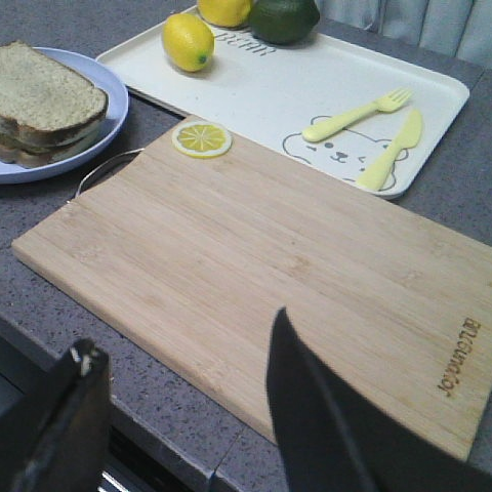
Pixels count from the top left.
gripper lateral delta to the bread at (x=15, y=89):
151 millimetres to the left.
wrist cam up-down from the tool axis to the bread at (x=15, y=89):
32 millimetres up.
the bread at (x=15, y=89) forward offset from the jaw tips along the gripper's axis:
379 millimetres.
